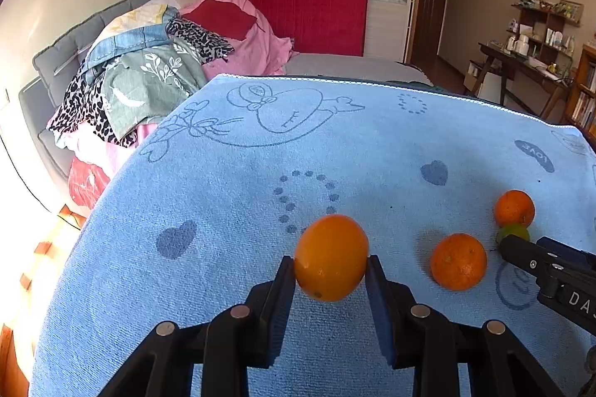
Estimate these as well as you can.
Q1. To widen the gap between the smooth round orange fruit near 331,250 and the green fruit near 516,230, which way in the picture should the smooth round orange fruit near 331,250 be slid, left or right?
A1. left

Q2. If x runs from the photo's left edge rightward, is the smooth round orange fruit near 331,250's x minus the green fruit near 516,230's x positive?
A2. no

